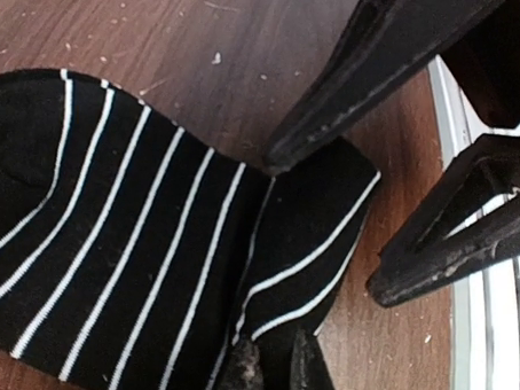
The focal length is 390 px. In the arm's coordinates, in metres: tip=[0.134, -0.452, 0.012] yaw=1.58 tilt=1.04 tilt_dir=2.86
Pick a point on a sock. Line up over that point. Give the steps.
Sock: at (110, 250)
Where the gripper would land: (276, 350)
Error right in the image: about -0.046 m
Error up in the image: about 0.022 m
Image right, in the arm's axes = (cos(yaw), sin(yaw)) = (cos(1.58), sin(1.58)) = (-0.009, 1.000)
Image up, in the arm's axes = (-sin(yaw), cos(yaw)) = (-1.000, -0.009)
Move = error right * image right + error up * image up = -0.046 * (-0.009, 1.000) + 0.022 * (-1.000, -0.009) = (-0.022, -0.046) m
Target = tip + move = (0.134, -0.452) + (-0.022, -0.046) = (0.112, -0.498) m
Distance to move = sqrt((-0.022)^2 + (-0.046)^2) = 0.051 m
Lined up before moving (within 0.02 m)? 0.051 >= 0.02, so no
